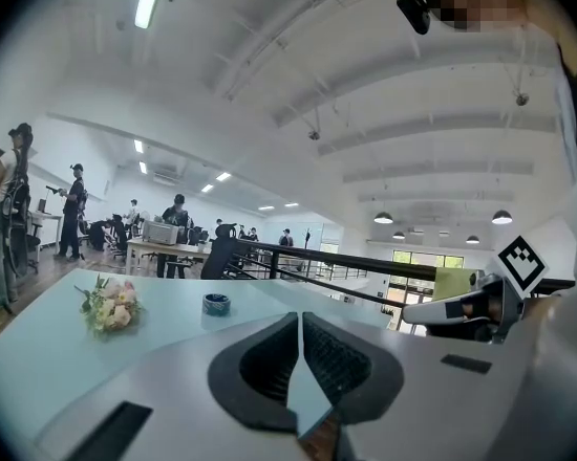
closest between point (371,105) and point (246,197): Point (371,105).
closest between the tape at (215,304) and point (265,93): The tape at (215,304).
closest between point (384,268) and point (378,220): Point (384,268).
closest between point (363,184) and point (427,305): Point (427,305).
estimated 3D distance, point (371,105) to the tape at (215,304): 12 ft.
Euclidean distance point (265,93) to point (246,197): 11 ft.
